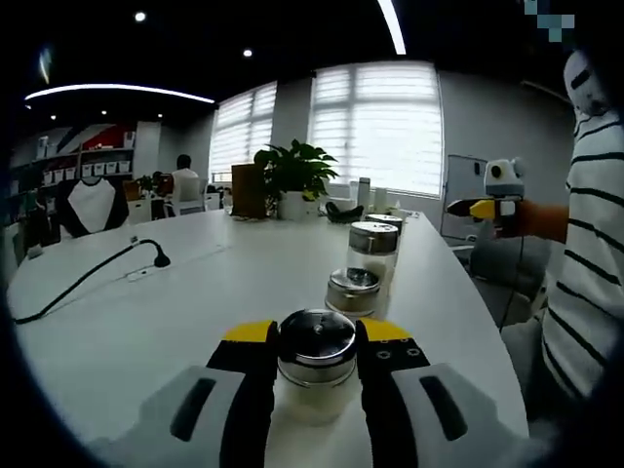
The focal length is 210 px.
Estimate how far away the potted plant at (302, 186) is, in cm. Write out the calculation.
Real span ≈ 31.7 cm
Endpoints: (291, 148), (311, 215)
Span in pixels = √((311 - 291)² + (215 - 148)²) = 70 px
Distance = focal length · real span / span in pixels = 210 · 31.7 / 70 = 95.1 cm
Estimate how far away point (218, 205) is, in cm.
283.9
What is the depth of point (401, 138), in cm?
204.4
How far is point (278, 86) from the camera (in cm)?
258.4
